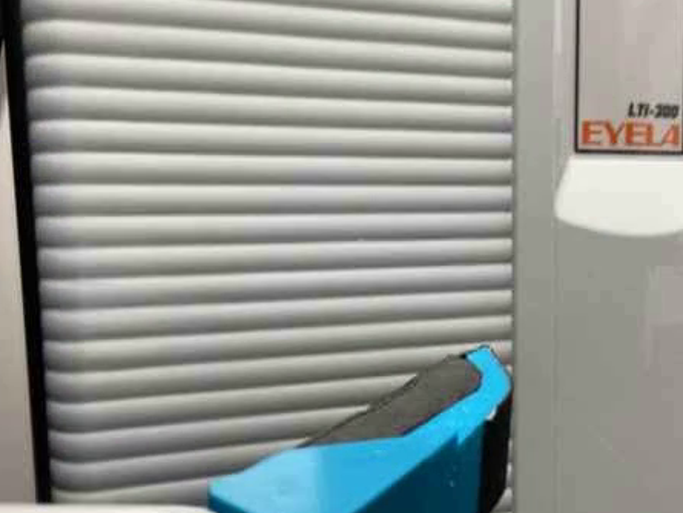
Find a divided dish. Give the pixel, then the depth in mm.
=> I can't answer that: there isn't a divided dish in the photo.
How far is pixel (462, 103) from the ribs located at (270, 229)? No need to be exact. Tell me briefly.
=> Somewhere around 64 mm.
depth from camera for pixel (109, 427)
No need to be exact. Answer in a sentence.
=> I'd say 175 mm.
